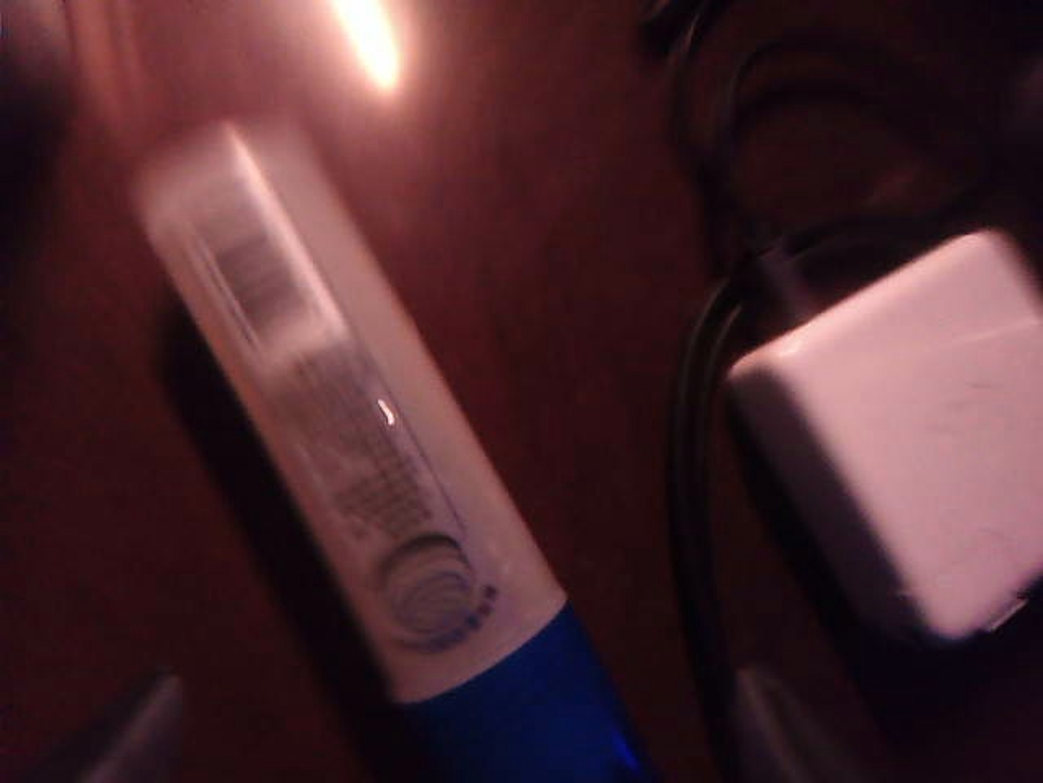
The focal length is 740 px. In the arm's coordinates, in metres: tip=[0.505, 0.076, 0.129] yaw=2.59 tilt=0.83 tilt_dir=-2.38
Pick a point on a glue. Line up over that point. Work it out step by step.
Glue: pixel (344, 442)
Spot straight below the gripper: (423, 648)
Gap right in the image: about -0.016 m
Gap up in the image: about 0.036 m
Image right, in the arm's axes = (cos(yaw), sin(yaw)) = (cos(2.59), sin(2.59)) = (-0.852, 0.524)
Image up, in the arm's axes = (-sin(yaw), cos(yaw)) = (-0.524, -0.852)
Move = gap right * image right + gap up * image up = -0.016 * (-0.852, 0.524) + 0.036 * (-0.524, -0.852) = (-0.005, -0.039) m
Goal = tip + move = (0.505, 0.076) + (-0.005, -0.039) = (0.500, 0.037) m
Length of the move = sqrt((-0.005)^2 + (-0.039)^2) = 0.039 m
Lined up before the move (within 0.02 m)? 0.039 >= 0.02, so no
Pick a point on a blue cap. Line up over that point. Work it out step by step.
Blue cap: pixel (522, 703)
Spot straight below the gripper: (423, 648)
Gap right in the image: about 0.019 m
Gap up in the image: about -0.010 m
Image right, in the arm's axes = (cos(yaw), sin(yaw)) = (cos(2.59), sin(2.59)) = (-0.852, 0.524)
Image up, in the arm's axes = (-sin(yaw), cos(yaw)) = (-0.524, -0.852)
Move = gap right * image right + gap up * image up = 0.019 * (-0.852, 0.524) + (-0.010) * (-0.524, -0.852) = (-0.011, 0.018) m
Goal = tip + move = (0.505, 0.076) + (-0.011, 0.018) = (0.494, 0.094) m
Length of the move = sqrt((-0.011)^2 + 0.018^2) = 0.021 m
Lined up before the move (within 0.02 m)? 0.021 >= 0.02, so no
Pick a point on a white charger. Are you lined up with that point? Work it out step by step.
White charger: pixel (897, 424)
Spot straight below the gripper: (423, 648)
Gap right in the image: about 0.108 m
Gap up in the image: about 0.049 m
Image right, in the arm's axes = (cos(yaw), sin(yaw)) = (cos(2.59), sin(2.59)) = (-0.852, 0.524)
Image up, in the arm's axes = (-sin(yaw), cos(yaw)) = (-0.524, -0.852)
Move = gap right * image right + gap up * image up = 0.108 * (-0.852, 0.524) + 0.049 * (-0.524, -0.852) = (-0.118, 0.015) m
Goal = tip + move = (0.505, 0.076) + (-0.118, 0.015) = (0.387, 0.091) m
Length of the move = sqrt((-0.118)^2 + 0.015^2) = 0.119 m
Lined up (within 0.02 m)? 0.119 >= 0.02, so no
